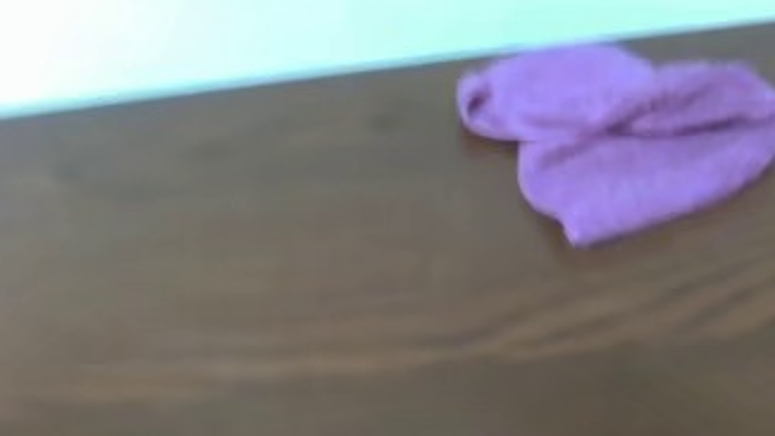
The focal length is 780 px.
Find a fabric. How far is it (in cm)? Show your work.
Location: (647, 136)
Edge pixels: (520, 160), (763, 80)
Span in the image = √((763 − 520)² + (160 − 80)²) = 256 px
Physical span ≈ 17.1 cm
Distance = focal length × physical span ÷ span in the image = 780 × 17.1 ÷ 256 = 52.1 cm
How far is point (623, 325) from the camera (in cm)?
41.5
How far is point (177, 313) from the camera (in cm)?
45.5
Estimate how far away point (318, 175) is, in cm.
54.4
